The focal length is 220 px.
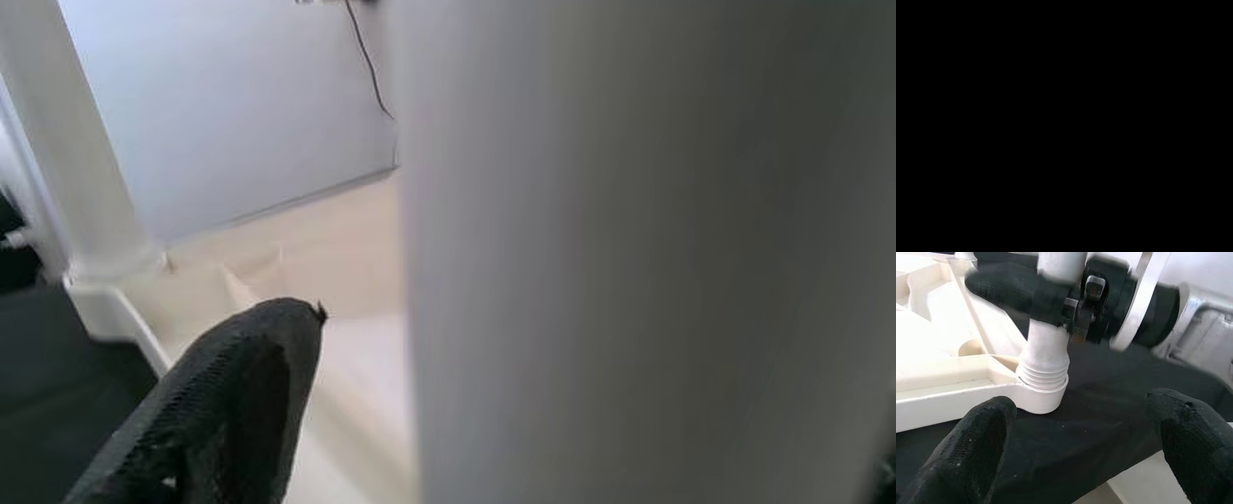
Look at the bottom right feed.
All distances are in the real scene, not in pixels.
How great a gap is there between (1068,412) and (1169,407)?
190 millimetres

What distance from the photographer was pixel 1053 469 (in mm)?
224

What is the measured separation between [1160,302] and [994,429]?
12.5 centimetres

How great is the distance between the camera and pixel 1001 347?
281 mm

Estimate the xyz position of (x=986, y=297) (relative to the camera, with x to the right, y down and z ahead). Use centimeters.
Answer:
(-5.2, -5.1, 14.0)

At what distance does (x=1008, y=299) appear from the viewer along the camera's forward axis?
13.8 centimetres

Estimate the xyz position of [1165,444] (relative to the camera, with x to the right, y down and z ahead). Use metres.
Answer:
(0.038, 0.026, 0.083)

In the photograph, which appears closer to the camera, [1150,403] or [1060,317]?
[1150,403]

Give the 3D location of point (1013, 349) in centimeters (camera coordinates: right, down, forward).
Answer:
(-6.9, -3.6, 28.0)

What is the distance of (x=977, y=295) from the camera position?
14.1cm

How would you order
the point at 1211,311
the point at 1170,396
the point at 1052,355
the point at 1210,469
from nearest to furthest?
the point at 1210,469
the point at 1170,396
the point at 1211,311
the point at 1052,355

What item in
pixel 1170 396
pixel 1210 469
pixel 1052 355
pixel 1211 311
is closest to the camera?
pixel 1210 469

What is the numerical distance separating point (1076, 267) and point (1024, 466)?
0.176 metres

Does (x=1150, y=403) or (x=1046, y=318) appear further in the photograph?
(x=1046, y=318)

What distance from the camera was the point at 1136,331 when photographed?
141 mm

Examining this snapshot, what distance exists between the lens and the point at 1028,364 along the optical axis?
8.42 inches

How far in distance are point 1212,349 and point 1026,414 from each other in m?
0.186

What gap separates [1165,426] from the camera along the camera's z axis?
83mm

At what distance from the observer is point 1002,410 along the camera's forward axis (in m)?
0.087

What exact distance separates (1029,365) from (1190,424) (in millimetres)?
164

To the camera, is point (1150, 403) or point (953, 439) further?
point (1150, 403)

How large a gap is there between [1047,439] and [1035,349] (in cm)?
9.8

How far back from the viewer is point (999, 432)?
8.2cm
